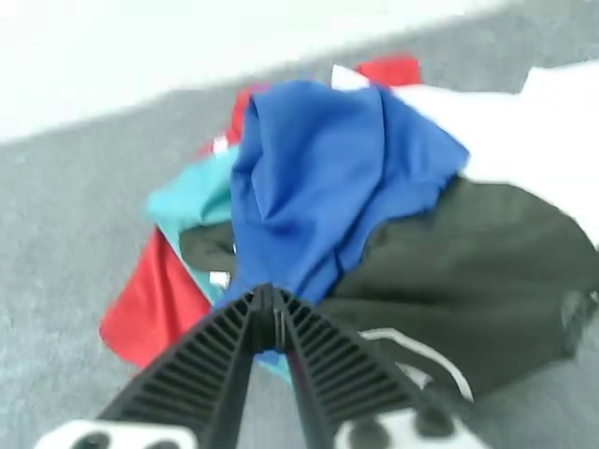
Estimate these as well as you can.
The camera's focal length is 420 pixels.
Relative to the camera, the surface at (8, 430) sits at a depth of 31 cm.
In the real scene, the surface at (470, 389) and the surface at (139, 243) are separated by 29 cm, point to point.
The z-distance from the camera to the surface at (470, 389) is 23 cm.
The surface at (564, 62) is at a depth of 42 cm.
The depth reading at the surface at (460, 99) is 41 cm.
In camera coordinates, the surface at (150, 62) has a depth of 48 cm.
